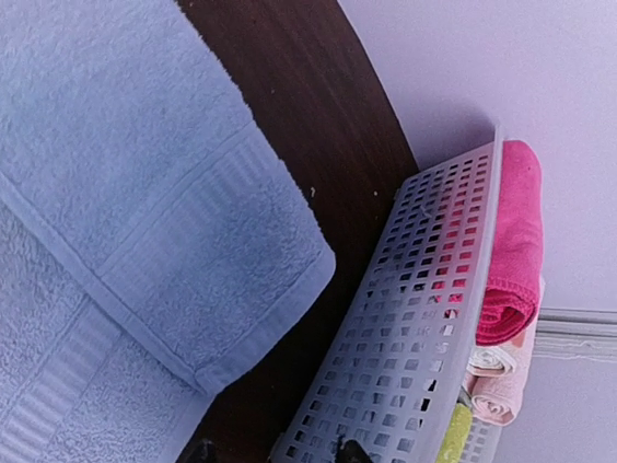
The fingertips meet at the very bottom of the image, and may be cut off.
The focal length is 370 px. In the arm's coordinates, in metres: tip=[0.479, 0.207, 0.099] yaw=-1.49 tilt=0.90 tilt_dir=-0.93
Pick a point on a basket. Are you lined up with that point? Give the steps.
Basket: at (384, 389)
Where the gripper would land if lowered straight down: (139, 388)
Error right in the image ≈ 0.101 m
Error up in the image ≈ -0.011 m
Image right, in the arm's axes = (cos(yaw), sin(yaw)) = (cos(-1.49), sin(-1.49)) = (0.081, -0.997)
Image up, in the arm's axes = (-sin(yaw), cos(yaw)) = (0.997, 0.081)
Move = error right · image right + error up · image up = 0.101 · (0.081, -0.997) + (-0.011) · (0.997, 0.081) = (-0.003, -0.102) m
Target = tip + move = (0.479, 0.207) + (-0.003, -0.102) = (0.476, 0.105) m
Length of the move = √((-0.003)² + (-0.102)²) = 0.102 m
Lined up (within 0.02 m)? 0.102 ≥ 0.02, so no
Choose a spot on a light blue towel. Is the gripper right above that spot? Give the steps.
Light blue towel: at (121, 246)
Where the gripper would land if lowered straight down: (139, 388)
Error right in the image ≈ -0.006 m
Error up in the image ≈ 0.063 m
Image right, in the arm's axes = (cos(yaw), sin(yaw)) = (cos(-1.49), sin(-1.49)) = (0.081, -0.997)
Image up, in the arm's axes = (-sin(yaw), cos(yaw)) = (0.997, 0.081)
Move = error right · image right + error up · image up = -0.006 · (0.081, -0.997) + 0.063 · (0.997, 0.081) = (0.062, 0.011) m
Target = tip + move = (0.479, 0.207) + (0.062, 0.011) = (0.541, 0.218) m
Length of the move = √(0.062² + 0.011²) = 0.063 m
Lined up (within 0.02 m)? 0.063 ≥ 0.02, so no
